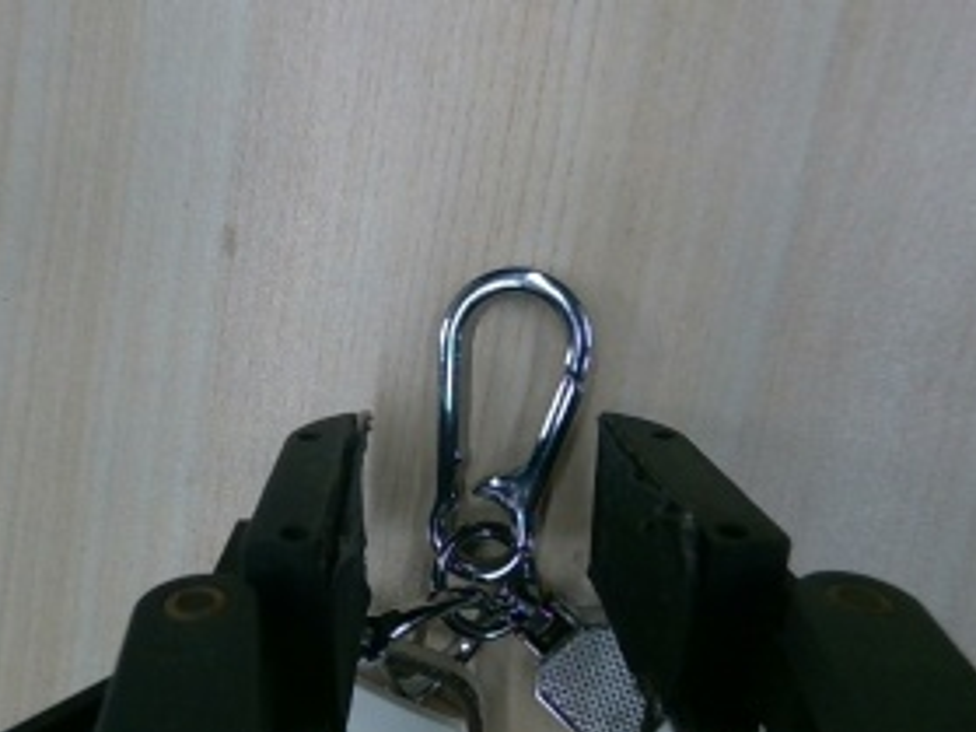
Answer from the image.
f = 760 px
Q1. is the silver carabiner located at (515, 492) over 1.6 inches wide
A1. no

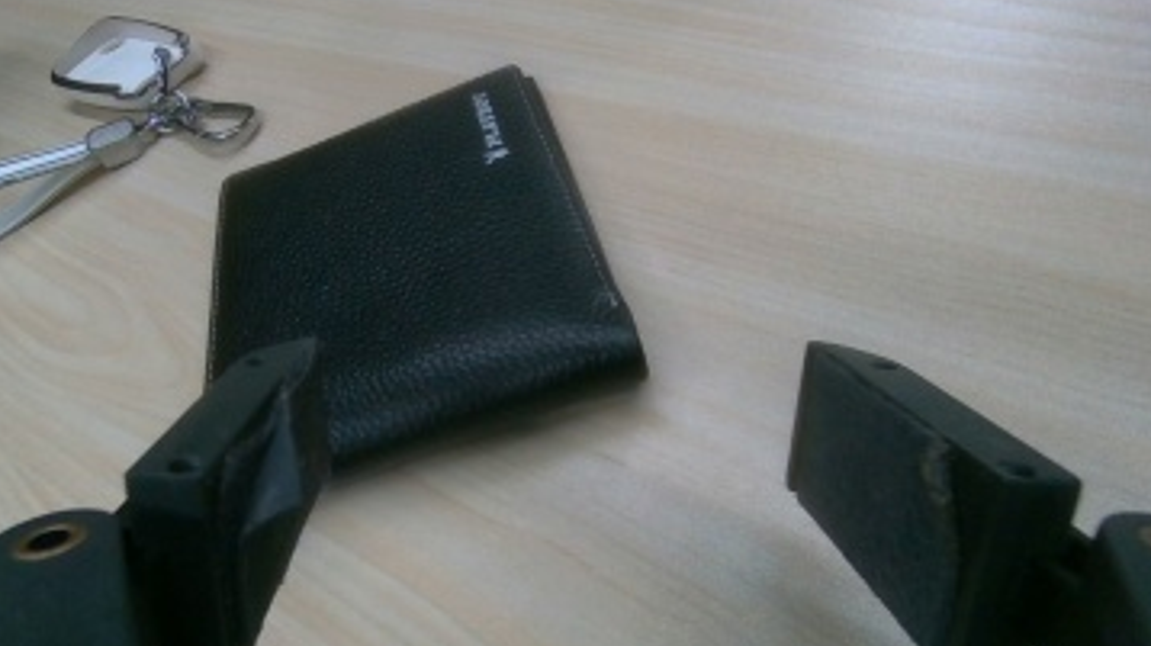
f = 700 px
Q2. is the wallet located at (406, 245) over 7 inches wide
A2. no

